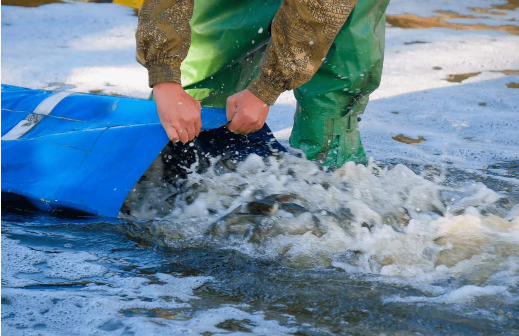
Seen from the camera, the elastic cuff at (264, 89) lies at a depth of 246 cm.
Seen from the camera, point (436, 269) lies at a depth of 227 cm.
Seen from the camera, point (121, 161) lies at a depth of 254 cm.
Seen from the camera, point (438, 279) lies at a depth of 223 cm.
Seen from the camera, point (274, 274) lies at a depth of 225 cm.
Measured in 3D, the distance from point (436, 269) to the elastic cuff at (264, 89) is 68 cm.
